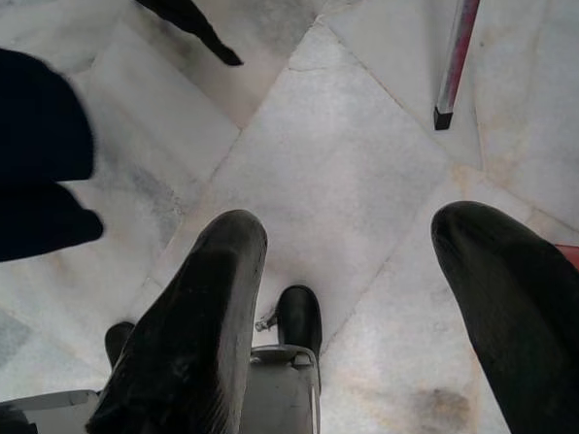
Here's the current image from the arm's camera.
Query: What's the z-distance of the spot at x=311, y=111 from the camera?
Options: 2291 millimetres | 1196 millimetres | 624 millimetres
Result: 624 millimetres
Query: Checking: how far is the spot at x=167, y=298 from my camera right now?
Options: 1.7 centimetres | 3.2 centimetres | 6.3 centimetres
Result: 6.3 centimetres
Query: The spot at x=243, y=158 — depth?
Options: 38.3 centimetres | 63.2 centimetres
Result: 63.2 centimetres
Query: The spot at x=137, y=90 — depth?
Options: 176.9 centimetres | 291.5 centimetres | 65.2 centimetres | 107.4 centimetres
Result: 65.2 centimetres
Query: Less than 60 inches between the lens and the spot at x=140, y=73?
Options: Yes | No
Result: Yes
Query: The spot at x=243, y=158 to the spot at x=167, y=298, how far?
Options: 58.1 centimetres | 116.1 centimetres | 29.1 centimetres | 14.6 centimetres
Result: 58.1 centimetres
